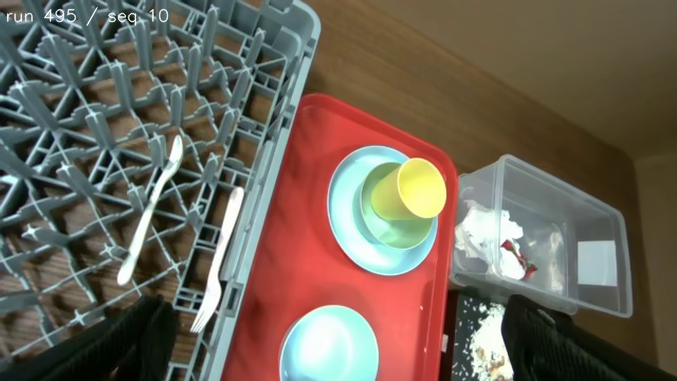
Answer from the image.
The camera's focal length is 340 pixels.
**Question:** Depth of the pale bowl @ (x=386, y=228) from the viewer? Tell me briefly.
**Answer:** Relative to the camera, the pale bowl @ (x=386, y=228) sits at a depth of 48.6 centimeters.

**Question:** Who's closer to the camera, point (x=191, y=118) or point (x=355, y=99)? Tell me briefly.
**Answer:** Of point (x=355, y=99) and point (x=191, y=118), the one nearer the lens is point (x=191, y=118).

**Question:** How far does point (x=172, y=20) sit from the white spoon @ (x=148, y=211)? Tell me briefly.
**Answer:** The vector from the white spoon @ (x=148, y=211) to point (x=172, y=20) has a length of 25.1 centimeters.

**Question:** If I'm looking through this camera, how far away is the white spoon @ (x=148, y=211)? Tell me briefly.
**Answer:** Relative to the camera, the white spoon @ (x=148, y=211) sits at a depth of 34.7 centimeters.

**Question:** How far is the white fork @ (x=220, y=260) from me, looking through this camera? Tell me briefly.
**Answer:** In camera coordinates, the white fork @ (x=220, y=260) has a depth of 36.5 centimeters.

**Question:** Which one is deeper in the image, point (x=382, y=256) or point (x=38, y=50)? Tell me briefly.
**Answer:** In this photo, of point (x=38, y=50) and point (x=382, y=256), the more distant one is point (x=382, y=256).

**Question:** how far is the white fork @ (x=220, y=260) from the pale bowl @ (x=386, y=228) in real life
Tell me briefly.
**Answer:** Between the pale bowl @ (x=386, y=228) and the white fork @ (x=220, y=260), the distance is 22.9 centimeters.

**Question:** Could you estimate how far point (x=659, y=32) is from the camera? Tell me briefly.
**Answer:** The camera sees point (x=659, y=32) at a depth of 54.9 centimeters.

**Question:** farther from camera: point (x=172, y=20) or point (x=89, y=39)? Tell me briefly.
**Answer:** Between point (x=172, y=20) and point (x=89, y=39), the greater distance from the camera belongs to point (x=172, y=20).

